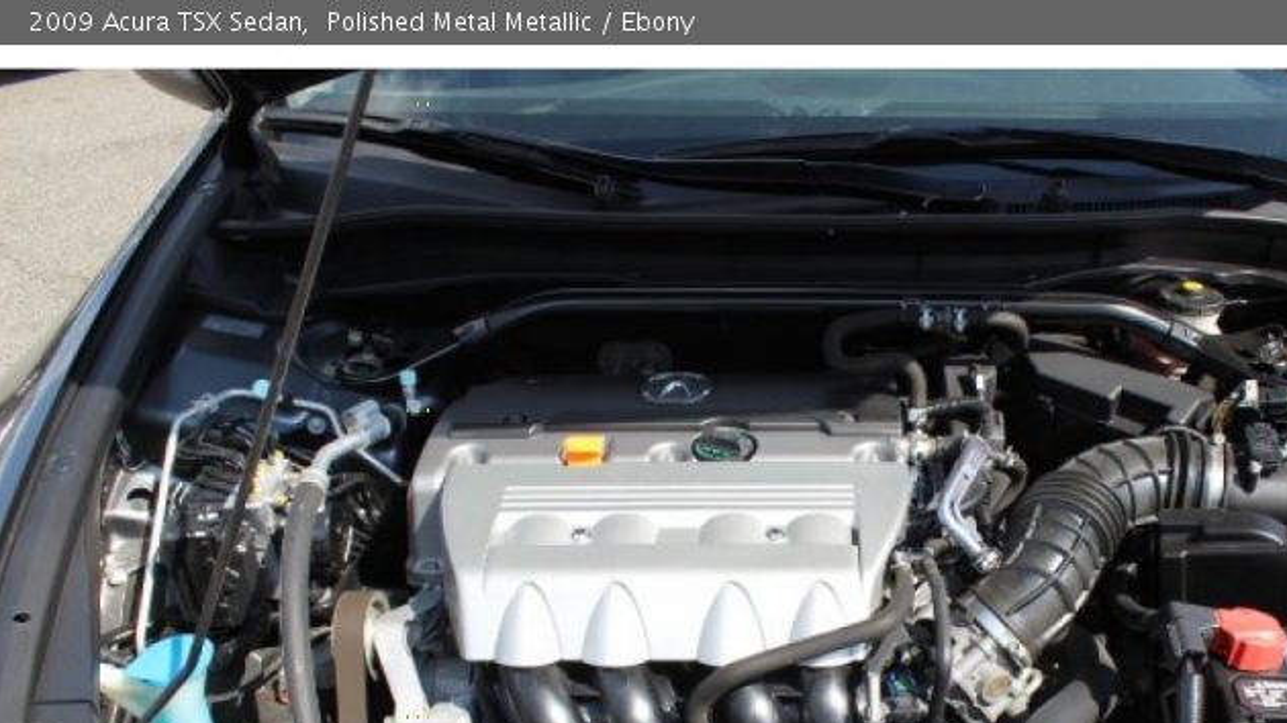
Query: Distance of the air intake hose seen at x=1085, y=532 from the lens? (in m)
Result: 2.040 m
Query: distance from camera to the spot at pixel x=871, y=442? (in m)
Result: 2.079 m
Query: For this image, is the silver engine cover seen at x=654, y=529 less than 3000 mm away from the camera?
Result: yes
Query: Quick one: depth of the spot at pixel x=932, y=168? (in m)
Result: 2.441 m
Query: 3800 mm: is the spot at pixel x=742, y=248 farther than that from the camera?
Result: no
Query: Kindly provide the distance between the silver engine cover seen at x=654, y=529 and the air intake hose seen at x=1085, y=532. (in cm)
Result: 42.9 cm
